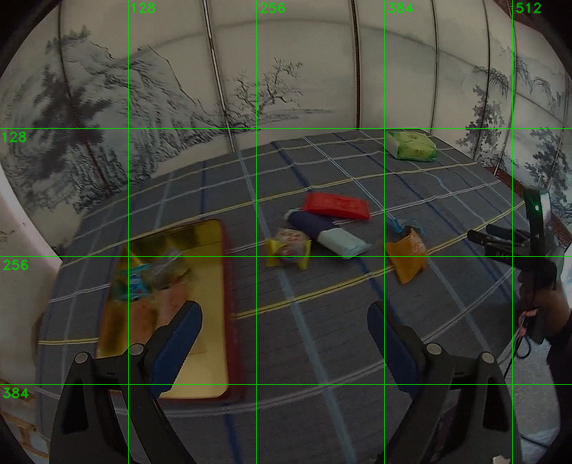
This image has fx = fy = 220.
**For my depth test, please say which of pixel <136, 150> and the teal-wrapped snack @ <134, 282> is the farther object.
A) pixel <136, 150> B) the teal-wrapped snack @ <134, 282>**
A)

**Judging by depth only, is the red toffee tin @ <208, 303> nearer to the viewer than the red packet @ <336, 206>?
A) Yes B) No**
A)

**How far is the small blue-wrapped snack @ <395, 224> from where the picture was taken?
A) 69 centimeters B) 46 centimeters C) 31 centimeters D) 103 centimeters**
C)

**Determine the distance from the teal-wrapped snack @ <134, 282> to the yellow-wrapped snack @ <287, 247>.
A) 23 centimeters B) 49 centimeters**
A)

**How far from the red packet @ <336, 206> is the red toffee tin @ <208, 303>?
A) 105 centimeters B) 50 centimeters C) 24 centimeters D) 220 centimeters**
C)

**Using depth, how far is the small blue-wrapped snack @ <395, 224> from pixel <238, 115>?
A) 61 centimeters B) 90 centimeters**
A)

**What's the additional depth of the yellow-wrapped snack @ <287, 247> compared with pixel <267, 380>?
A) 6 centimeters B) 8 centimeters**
B)

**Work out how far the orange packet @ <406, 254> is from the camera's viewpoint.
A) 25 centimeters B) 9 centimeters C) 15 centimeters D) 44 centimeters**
A)

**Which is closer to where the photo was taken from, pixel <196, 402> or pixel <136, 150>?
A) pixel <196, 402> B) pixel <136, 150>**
A)

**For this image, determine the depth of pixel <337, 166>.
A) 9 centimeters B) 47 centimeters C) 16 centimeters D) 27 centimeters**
B)

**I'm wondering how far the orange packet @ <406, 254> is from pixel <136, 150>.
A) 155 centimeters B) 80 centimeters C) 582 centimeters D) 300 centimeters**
B)

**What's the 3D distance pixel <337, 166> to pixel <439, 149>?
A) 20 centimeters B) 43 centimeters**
B)

